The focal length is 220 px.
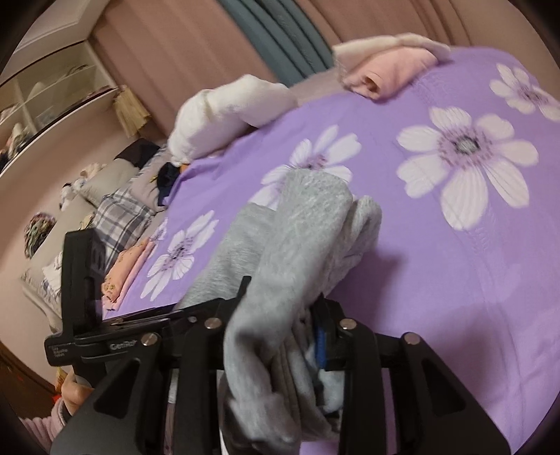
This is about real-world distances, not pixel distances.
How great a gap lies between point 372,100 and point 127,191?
124.7 cm

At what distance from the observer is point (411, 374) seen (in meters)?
0.048

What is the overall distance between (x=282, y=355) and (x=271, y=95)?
561mm

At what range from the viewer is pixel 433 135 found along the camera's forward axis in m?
0.244

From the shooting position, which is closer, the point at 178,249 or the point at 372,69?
the point at 372,69

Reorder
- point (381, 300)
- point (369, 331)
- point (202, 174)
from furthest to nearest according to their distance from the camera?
1. point (202, 174)
2. point (381, 300)
3. point (369, 331)

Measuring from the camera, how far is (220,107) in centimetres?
49.9

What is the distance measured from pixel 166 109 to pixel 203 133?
3.953 feet

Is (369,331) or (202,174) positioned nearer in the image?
(369,331)

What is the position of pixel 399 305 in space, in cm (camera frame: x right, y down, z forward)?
(8.9, 5.6, 13.6)

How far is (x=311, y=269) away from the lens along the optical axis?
0.090 m

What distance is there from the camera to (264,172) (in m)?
0.501

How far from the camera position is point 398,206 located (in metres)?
0.208

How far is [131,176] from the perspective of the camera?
3.742 ft

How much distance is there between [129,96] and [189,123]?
127.7 centimetres

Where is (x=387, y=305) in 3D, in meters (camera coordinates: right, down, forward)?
(0.082, 0.057, 0.143)

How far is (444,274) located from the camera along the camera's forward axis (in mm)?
129

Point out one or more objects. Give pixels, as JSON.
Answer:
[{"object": "grey garment", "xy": [300, 238]}]
